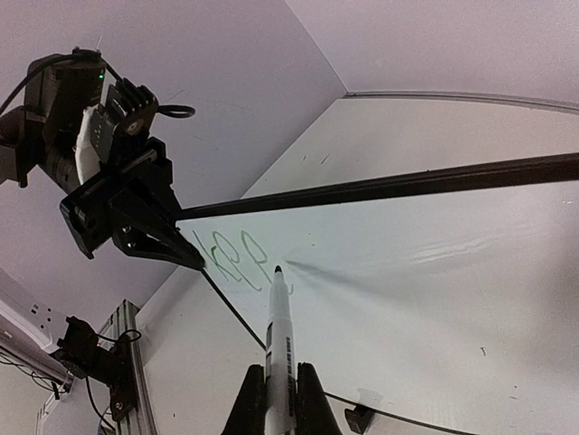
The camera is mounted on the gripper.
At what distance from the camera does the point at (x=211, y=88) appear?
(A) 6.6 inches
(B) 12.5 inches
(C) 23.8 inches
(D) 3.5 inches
C
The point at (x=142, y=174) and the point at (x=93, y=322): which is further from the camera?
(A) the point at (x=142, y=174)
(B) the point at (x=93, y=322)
B
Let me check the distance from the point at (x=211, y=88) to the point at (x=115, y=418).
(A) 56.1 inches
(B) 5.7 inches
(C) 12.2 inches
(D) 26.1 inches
D
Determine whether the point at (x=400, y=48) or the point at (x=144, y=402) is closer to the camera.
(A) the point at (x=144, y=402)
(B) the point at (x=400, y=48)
A
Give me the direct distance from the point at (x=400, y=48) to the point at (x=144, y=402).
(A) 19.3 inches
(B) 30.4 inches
B
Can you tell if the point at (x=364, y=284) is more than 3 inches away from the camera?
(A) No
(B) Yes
B
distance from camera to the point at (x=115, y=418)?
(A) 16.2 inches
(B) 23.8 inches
A
